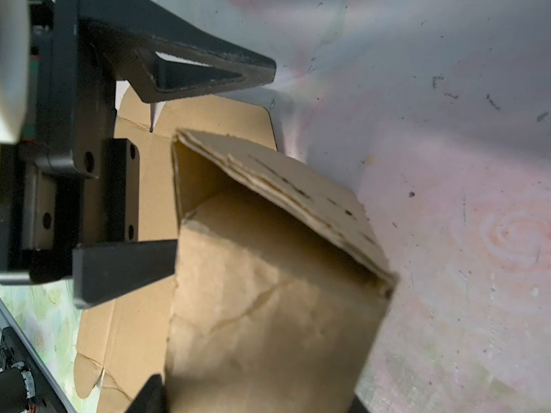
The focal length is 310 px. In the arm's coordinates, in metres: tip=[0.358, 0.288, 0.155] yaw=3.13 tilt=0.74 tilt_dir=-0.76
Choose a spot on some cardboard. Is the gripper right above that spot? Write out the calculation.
Cardboard: at (274, 305)
Going straight down, the gripper lands at: (237, 389)
Offset right in the image ≈ 0.023 m
Offset up in the image ≈ 0.031 m
Image right, in the arm's axes = (cos(yaw), sin(yaw)) = (cos(3.13), sin(3.13)) = (-1.000, 0.012)
Image up, in the arm's axes = (-sin(yaw), cos(yaw)) = (-0.012, -1.000)
Move = offset right × image right + offset up × image up = 0.023 × (-1.000, 0.012) + 0.031 × (-0.012, -1.000) = (-0.023, -0.031) m
New position = tip + move = (0.358, 0.288) + (-0.023, -0.031) = (0.335, 0.257) m
Distance to move = √((-0.023)² + (-0.031)²) = 0.039 m
Lined up (within 0.02 m)? 0.039 ≥ 0.02, so no
